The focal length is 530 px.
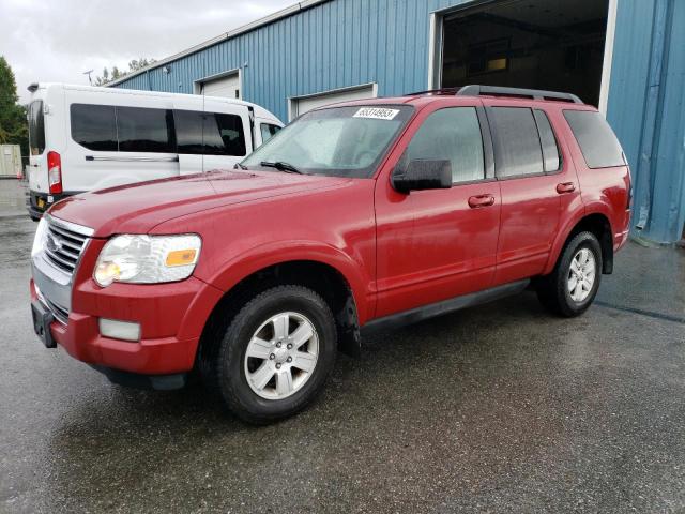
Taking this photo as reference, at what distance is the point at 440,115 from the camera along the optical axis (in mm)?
3490

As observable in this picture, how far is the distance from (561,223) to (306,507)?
9.97 ft

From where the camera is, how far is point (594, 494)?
2225 mm

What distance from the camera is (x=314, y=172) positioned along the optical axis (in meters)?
3.31

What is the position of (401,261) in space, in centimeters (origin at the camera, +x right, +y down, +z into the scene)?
(36, 3, 318)

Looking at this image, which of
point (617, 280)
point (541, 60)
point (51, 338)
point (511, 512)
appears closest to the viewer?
point (511, 512)

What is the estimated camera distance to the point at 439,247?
3359 millimetres

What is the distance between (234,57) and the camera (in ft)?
52.8

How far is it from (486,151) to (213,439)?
254cm

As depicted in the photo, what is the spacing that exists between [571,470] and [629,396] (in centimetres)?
101

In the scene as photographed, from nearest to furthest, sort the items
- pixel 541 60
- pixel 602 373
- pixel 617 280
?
pixel 602 373 < pixel 617 280 < pixel 541 60

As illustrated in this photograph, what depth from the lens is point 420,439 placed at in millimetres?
2650

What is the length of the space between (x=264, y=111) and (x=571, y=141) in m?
7.14

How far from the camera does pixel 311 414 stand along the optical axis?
9.58ft

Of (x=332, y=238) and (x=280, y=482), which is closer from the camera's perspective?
(x=280, y=482)

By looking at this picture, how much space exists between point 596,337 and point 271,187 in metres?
2.87

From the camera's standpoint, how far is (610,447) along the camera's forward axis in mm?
2584

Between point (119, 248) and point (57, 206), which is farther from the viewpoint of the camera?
point (57, 206)

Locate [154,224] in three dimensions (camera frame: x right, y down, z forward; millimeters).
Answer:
(-851, -148, 2412)

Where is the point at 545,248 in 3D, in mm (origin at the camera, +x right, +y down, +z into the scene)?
(1578, -62, 4141)

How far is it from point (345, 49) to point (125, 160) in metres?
5.95

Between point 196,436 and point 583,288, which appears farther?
point 583,288

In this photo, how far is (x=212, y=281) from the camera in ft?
8.02
